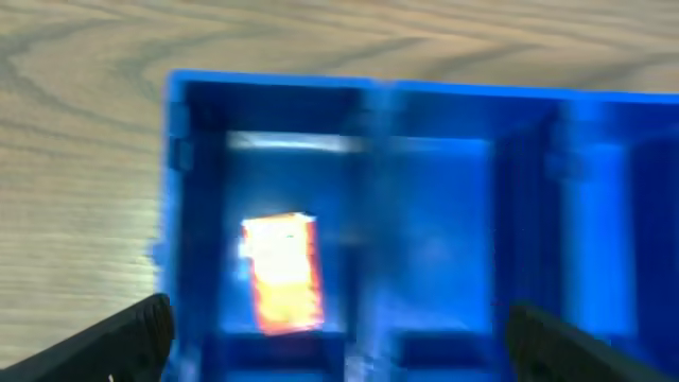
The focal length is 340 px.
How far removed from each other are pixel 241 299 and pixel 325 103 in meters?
0.14

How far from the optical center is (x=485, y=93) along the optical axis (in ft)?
0.54

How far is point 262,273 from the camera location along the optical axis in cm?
18.6

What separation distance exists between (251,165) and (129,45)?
4.80 inches

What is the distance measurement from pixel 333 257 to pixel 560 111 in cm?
15.3

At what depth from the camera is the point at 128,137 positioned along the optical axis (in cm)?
23.3

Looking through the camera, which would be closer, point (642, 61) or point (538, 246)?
point (538, 246)

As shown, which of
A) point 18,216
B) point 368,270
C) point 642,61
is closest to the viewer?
point 368,270

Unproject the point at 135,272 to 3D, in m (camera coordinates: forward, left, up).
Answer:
(0.227, 0.130, -0.053)

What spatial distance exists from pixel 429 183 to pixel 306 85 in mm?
120

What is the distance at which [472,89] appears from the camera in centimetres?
16.4

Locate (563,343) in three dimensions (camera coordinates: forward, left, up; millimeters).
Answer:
(71, -48, -32)

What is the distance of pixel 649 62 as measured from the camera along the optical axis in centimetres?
26.0

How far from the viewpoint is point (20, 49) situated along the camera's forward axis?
0.23m

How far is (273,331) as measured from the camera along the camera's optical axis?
0.734ft

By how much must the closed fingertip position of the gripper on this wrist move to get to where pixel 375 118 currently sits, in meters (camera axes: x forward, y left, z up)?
(0.062, -0.020, 0.070)

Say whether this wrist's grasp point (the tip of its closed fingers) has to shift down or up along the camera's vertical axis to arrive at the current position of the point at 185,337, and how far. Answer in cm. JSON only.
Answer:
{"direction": "down", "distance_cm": 3.4}

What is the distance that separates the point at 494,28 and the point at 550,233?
163 millimetres

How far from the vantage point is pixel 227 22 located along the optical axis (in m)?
0.24

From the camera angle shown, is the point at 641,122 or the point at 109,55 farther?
the point at 109,55

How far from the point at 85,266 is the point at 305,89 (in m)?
0.19

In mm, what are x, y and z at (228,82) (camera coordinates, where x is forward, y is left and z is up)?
(156, 47, 50)

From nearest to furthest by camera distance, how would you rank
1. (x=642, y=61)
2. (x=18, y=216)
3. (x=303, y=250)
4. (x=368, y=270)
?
(x=368, y=270) → (x=303, y=250) → (x=18, y=216) → (x=642, y=61)

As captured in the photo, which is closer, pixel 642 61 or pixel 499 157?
pixel 499 157

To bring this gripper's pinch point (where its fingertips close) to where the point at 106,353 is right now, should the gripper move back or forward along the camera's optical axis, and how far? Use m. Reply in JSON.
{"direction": "back", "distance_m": 0.021}

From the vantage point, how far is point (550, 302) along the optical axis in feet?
0.59

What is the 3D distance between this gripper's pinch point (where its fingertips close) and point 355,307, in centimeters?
8.9
